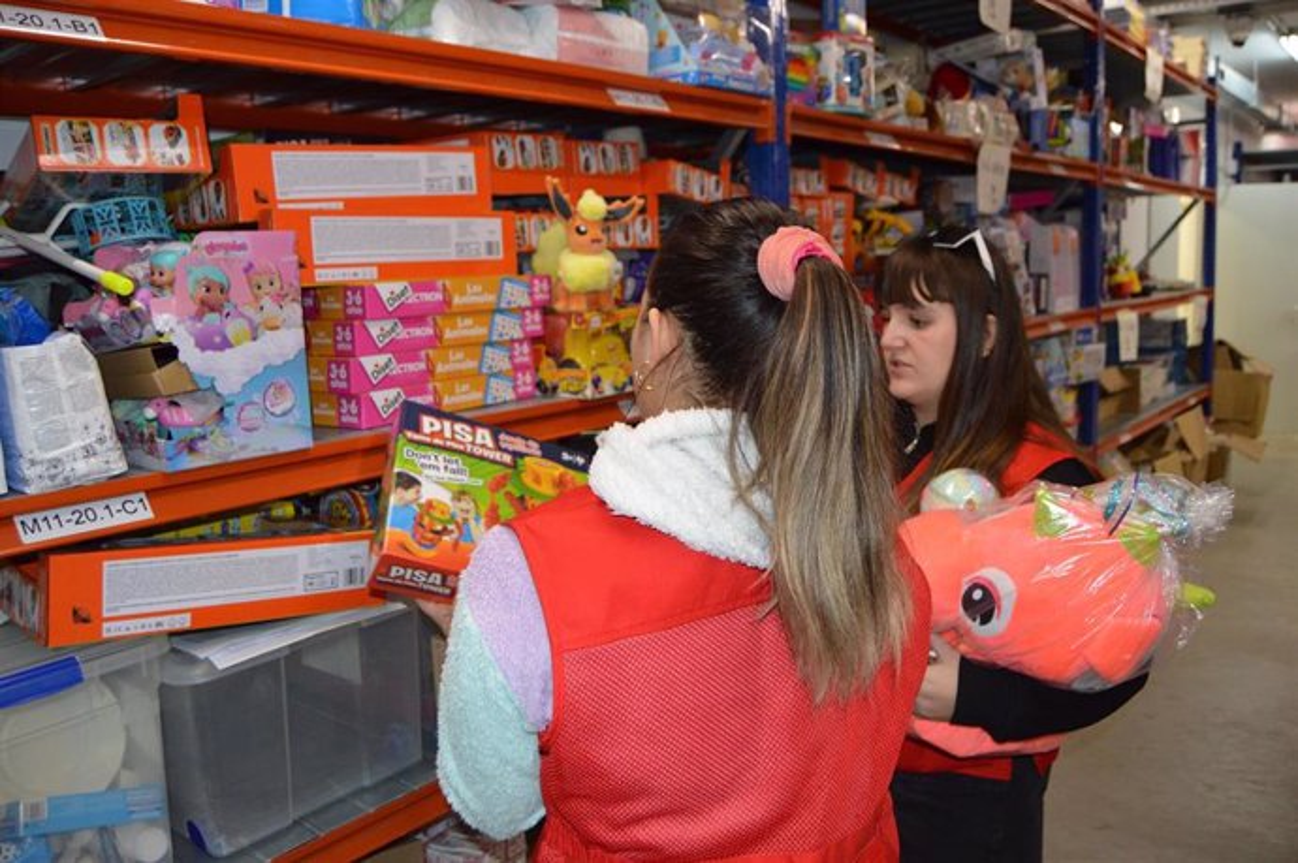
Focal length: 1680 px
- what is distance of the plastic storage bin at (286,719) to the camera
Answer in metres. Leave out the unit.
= 2.20
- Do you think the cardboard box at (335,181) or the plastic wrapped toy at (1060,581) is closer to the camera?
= plastic wrapped toy
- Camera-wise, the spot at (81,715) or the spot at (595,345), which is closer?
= spot at (81,715)
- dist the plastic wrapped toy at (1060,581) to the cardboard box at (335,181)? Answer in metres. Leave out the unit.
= 1.05
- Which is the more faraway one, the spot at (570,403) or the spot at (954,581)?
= spot at (570,403)
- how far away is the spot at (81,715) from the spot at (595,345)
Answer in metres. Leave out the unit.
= 0.93
